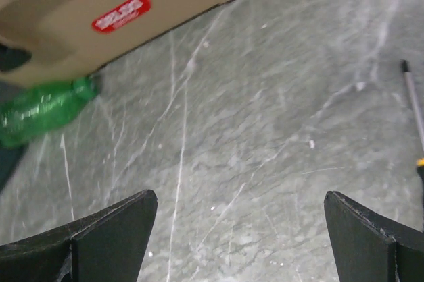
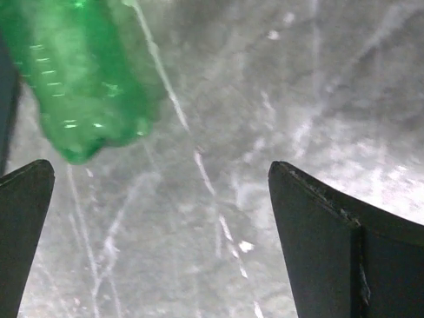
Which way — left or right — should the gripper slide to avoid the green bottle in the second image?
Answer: right
